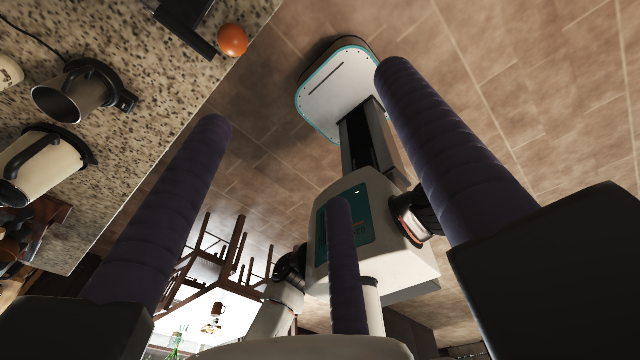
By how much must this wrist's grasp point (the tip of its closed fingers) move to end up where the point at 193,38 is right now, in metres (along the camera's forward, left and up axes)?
(0.266, 0.203, 0.208)

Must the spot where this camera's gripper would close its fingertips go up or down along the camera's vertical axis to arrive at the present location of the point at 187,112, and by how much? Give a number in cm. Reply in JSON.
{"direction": "up", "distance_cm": 17.7}

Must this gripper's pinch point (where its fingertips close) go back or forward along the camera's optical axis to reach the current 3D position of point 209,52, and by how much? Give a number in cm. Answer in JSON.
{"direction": "forward", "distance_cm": 28.2}

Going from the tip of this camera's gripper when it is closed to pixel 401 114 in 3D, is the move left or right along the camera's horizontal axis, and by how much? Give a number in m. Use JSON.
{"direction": "right", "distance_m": 0.028}

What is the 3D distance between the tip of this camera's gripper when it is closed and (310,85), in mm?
1292

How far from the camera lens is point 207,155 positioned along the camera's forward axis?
0.330ft

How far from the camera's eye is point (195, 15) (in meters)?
0.554

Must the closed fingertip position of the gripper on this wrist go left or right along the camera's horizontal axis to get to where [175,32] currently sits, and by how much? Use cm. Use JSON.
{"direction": "left", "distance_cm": 22.7}

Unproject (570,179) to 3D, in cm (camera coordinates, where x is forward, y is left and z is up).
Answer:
(212.3, -213.9, 0.4)

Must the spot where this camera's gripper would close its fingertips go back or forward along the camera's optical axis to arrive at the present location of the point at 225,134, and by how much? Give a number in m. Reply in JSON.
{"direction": "back", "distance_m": 0.022}

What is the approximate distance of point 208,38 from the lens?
600 millimetres

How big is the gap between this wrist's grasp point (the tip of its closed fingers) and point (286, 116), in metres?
1.679

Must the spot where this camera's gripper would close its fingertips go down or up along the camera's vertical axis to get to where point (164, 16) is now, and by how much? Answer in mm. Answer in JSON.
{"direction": "up", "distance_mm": 228}

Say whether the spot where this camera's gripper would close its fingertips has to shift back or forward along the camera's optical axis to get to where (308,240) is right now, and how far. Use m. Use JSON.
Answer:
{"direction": "forward", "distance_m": 0.614}

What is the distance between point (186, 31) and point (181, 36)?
1.2 cm

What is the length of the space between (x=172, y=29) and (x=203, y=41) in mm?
45

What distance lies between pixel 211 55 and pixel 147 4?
0.102 m

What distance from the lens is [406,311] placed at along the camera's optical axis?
4185 mm

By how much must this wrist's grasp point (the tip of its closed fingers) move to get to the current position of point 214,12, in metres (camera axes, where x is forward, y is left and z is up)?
(0.424, 0.236, 0.357)

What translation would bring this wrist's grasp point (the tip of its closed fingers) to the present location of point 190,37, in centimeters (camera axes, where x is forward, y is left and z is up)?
(26.4, 20.7, 20.9)
